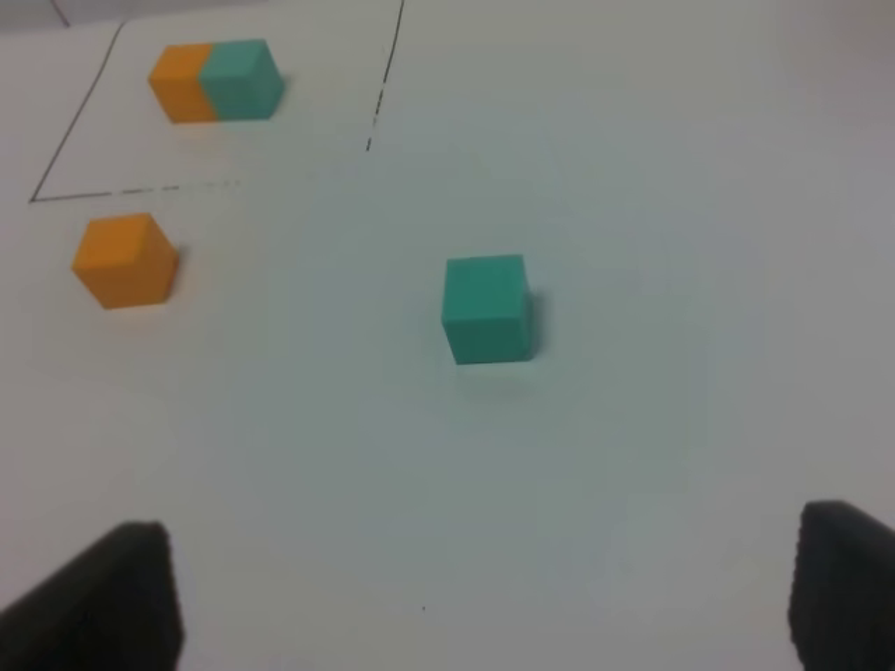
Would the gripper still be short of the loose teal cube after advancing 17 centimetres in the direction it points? Yes.
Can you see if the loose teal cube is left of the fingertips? No.
